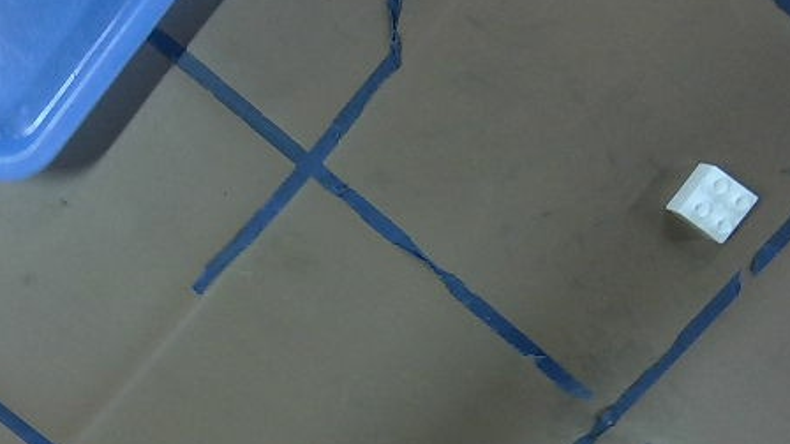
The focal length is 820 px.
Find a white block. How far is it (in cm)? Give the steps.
Pixel: (715, 203)
Edge pixels: (685, 183), (739, 222)
Apparent size = √((739 − 685)² + (222 − 183)²) = 67 px
True size ≈ 3.6 cm
Depth = focal length × true size ÷ apparent size = 820 × 3.6 ÷ 67 = 44.1 cm
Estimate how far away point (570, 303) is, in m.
0.479
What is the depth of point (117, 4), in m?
0.455
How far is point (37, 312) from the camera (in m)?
0.486
